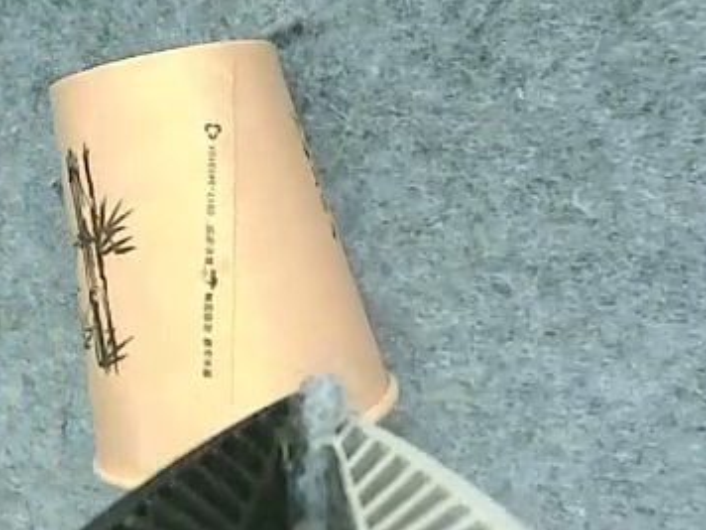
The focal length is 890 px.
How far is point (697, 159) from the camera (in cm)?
19.9
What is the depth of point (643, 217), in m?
0.207
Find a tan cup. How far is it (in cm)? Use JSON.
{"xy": [217, 286], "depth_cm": 18.6}
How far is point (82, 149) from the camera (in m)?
0.194
